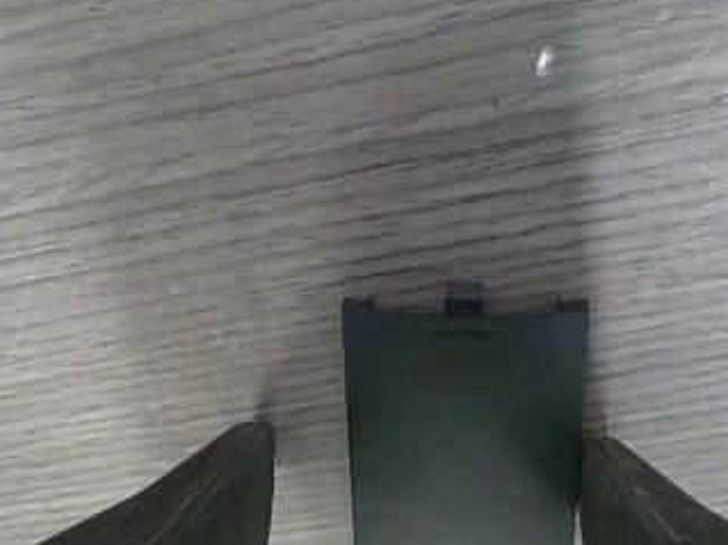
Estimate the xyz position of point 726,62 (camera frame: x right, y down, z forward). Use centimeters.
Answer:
(5.1, -3.0, 12.4)

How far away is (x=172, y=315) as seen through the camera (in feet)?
0.483

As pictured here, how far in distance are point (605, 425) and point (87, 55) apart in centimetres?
9.8

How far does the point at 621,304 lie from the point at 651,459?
0.094ft

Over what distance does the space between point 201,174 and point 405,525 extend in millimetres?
66

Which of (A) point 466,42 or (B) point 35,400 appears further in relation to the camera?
(B) point 35,400

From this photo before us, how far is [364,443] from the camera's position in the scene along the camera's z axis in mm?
144

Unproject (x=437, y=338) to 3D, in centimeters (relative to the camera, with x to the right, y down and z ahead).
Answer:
(1.1, 1.0, 13.7)

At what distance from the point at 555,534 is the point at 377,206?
0.205 feet

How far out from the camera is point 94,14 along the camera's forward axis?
134mm

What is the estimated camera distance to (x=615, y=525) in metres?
0.115

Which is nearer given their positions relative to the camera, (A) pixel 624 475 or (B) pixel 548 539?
(A) pixel 624 475

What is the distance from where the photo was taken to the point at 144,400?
0.153 metres

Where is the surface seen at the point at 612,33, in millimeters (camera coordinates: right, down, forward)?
(35, -33, 125)

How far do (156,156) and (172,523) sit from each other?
0.060 m

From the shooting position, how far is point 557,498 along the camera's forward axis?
0.143 meters

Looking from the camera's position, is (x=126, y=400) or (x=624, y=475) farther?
(x=126, y=400)

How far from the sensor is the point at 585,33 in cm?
12.6

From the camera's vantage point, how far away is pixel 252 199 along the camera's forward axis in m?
0.139

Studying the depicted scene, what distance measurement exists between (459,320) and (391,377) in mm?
14

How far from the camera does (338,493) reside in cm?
15.4
